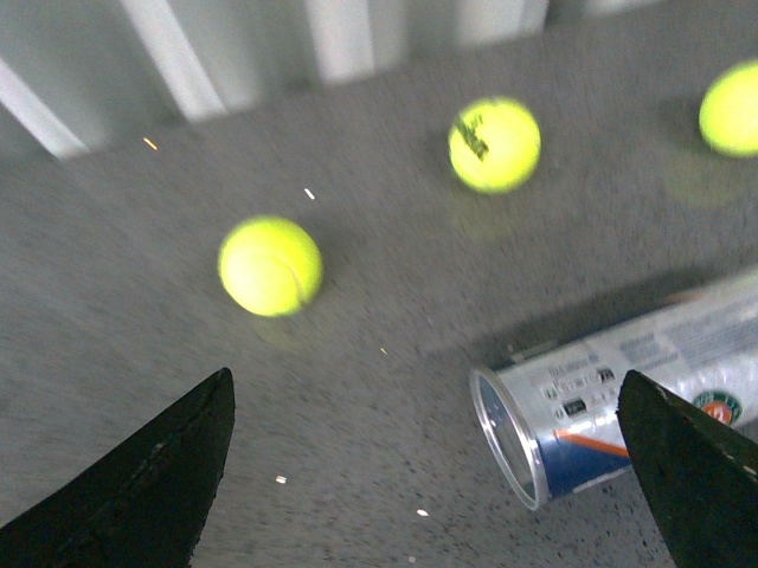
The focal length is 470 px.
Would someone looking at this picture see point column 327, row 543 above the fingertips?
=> No
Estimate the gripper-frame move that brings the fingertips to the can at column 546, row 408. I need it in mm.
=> Right: 71 mm, down: 91 mm, forward: 89 mm
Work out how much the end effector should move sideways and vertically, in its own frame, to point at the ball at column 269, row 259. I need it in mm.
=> Left: 80 mm, down: 67 mm
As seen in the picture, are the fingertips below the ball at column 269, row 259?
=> Yes
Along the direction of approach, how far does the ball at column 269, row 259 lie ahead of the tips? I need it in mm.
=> 200 mm
